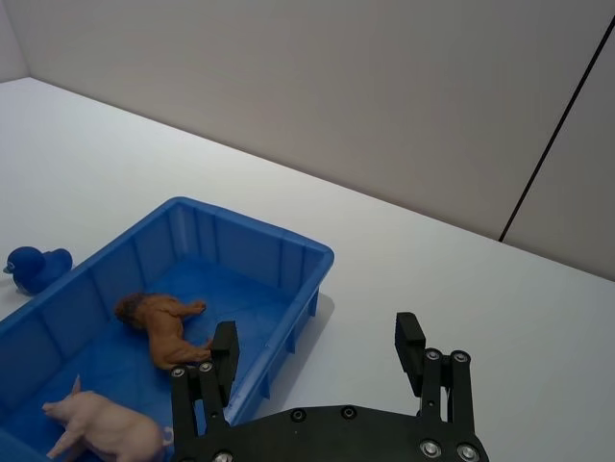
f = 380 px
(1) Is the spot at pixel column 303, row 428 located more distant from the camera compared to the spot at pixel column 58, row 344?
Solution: no
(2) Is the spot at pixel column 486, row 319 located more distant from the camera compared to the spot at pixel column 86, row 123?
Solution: no
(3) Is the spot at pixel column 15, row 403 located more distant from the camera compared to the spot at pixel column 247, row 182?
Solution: no
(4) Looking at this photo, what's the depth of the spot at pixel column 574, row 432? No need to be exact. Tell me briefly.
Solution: Depth: 12 inches.
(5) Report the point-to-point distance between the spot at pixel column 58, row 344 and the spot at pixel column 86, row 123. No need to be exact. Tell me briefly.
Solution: Looks like 19 inches.
